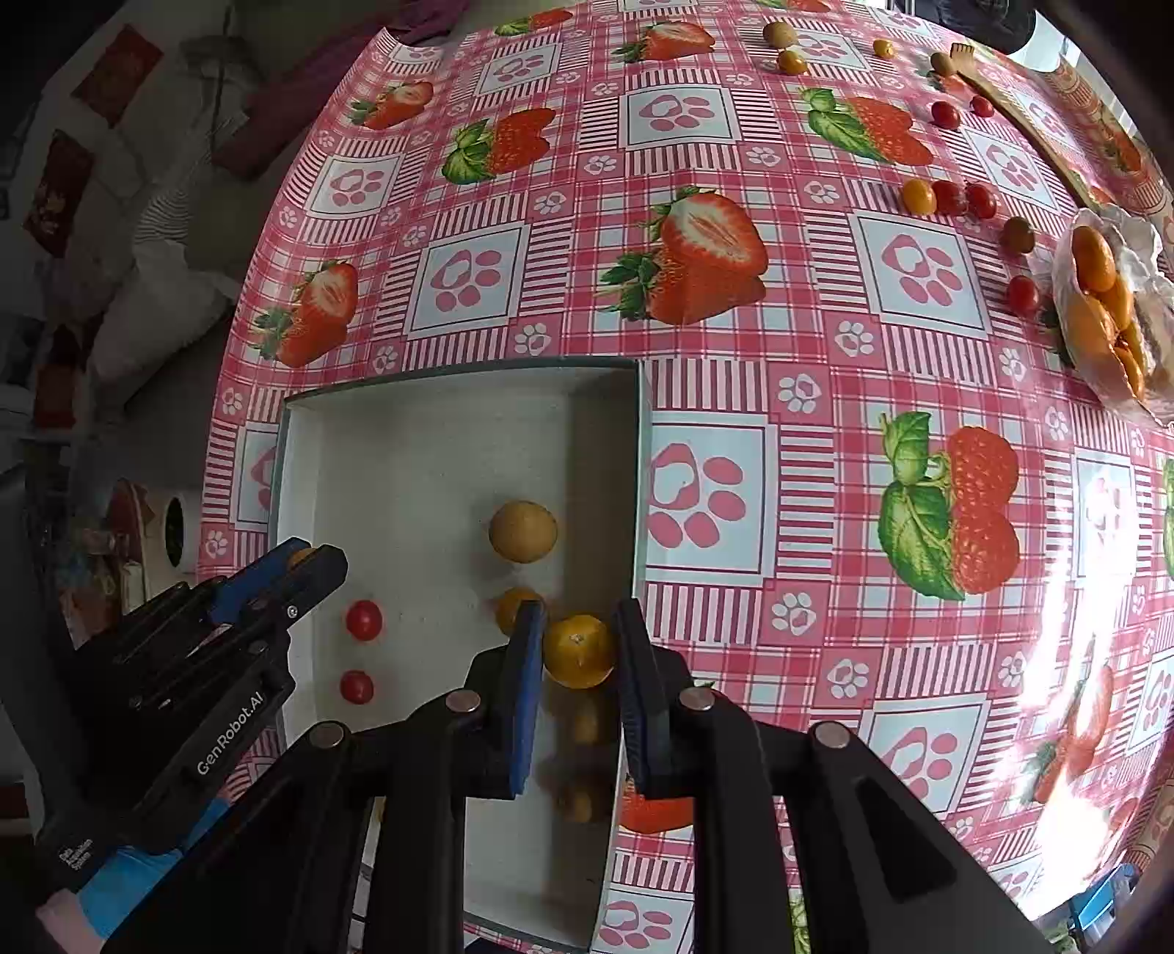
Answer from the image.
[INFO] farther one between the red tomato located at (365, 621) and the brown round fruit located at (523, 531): the red tomato
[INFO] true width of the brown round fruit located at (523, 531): 2.7 cm
